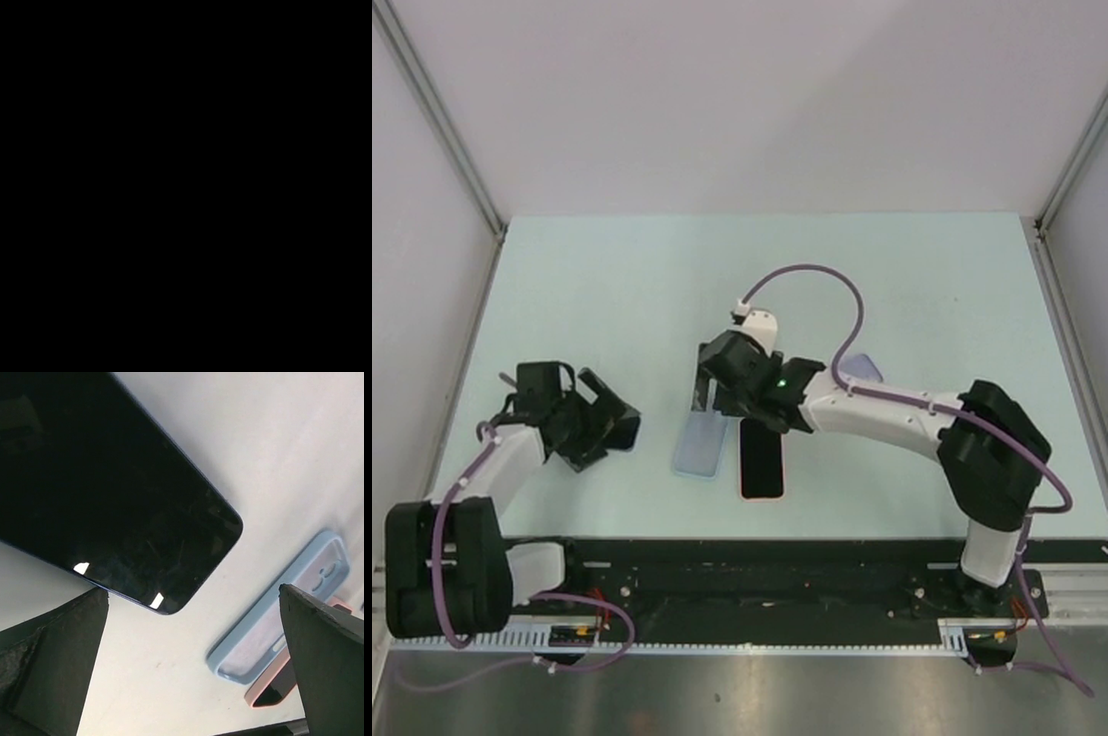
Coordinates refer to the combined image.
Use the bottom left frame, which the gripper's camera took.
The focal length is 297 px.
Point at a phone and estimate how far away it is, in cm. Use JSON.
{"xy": [86, 486], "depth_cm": 11.1}
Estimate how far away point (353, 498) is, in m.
0.234
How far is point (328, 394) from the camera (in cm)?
16.3
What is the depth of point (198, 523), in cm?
14.8
